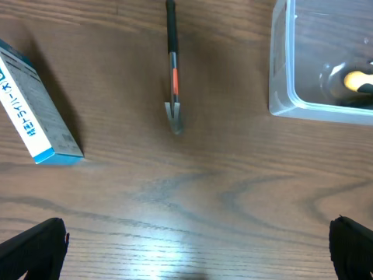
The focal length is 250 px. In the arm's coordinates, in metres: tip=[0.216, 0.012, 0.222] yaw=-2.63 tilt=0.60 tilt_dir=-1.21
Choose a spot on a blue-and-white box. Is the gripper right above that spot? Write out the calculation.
Blue-and-white box: at (28, 96)
Where the gripper would land: (186, 191)
Error right in the image: about -0.167 m
Error up in the image: about 0.099 m
Image right, in the arm's axes = (cos(yaw), sin(yaw)) = (cos(-2.63), sin(-2.63)) = (-0.872, -0.490)
Image up, in the arm's axes = (-sin(yaw), cos(yaw)) = (0.490, -0.872)
Move = error right * image right + error up * image up = -0.167 * (-0.872, -0.490) + 0.099 * (0.490, -0.872) = (0.194, -0.004) m
Goal = tip + move = (0.216, 0.012) + (0.194, -0.004) = (0.410, 0.008) m
Distance to move = sqrt(0.194^2 + (-0.004)^2) = 0.194 m
Lined up (within 0.02 m)? 0.194 >= 0.02, so no
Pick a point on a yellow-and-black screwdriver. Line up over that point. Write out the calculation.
Yellow-and-black screwdriver: at (367, 81)
Where the gripper would land: (186, 191)
Error right in the image: about 0.243 m
Error up in the image: about 0.150 m
Image right, in the arm's axes = (cos(yaw), sin(yaw)) = (cos(-2.63), sin(-2.63)) = (-0.872, -0.490)
Image up, in the arm's axes = (-sin(yaw), cos(yaw)) = (0.490, -0.872)
Move = error right * image right + error up * image up = 0.243 * (-0.872, -0.490) + 0.150 * (0.490, -0.872) = (-0.138, -0.250) m
Goal = tip + move = (0.216, 0.012) + (-0.138, -0.250) = (0.078, -0.238) m
Distance to move = sqrt((-0.138)^2 + (-0.250)^2) = 0.286 m
Lined up before moving (within 0.02 m)? 0.286 >= 0.02, so no
